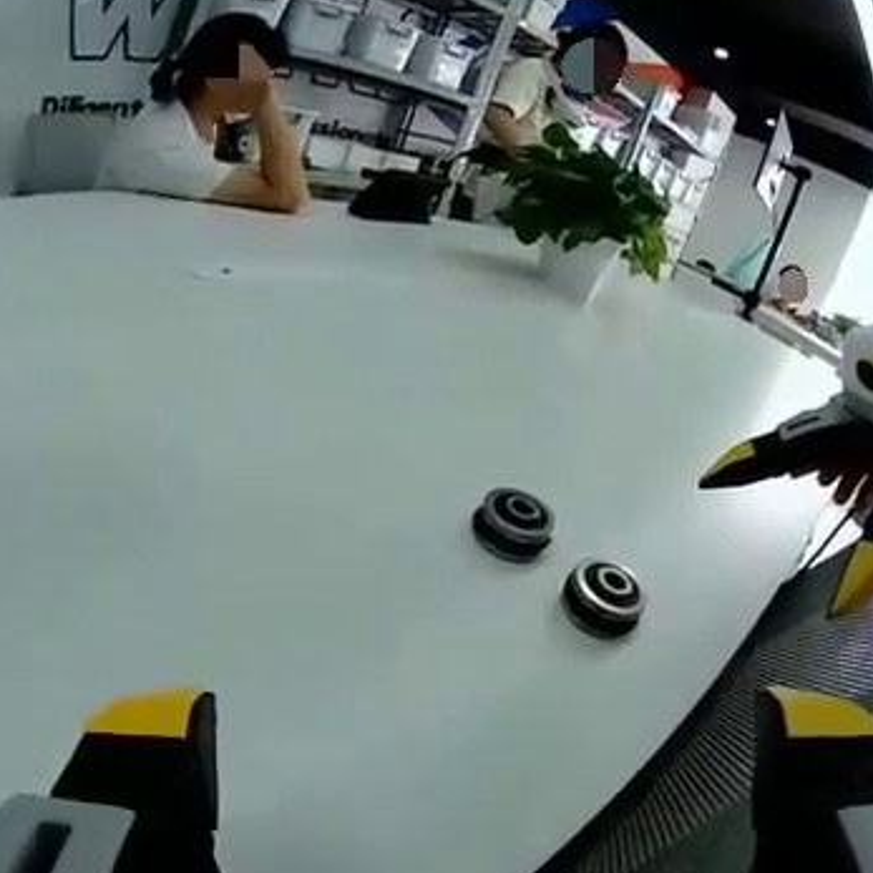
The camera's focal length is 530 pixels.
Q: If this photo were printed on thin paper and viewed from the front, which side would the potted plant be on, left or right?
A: right
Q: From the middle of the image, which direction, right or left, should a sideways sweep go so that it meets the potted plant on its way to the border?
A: right
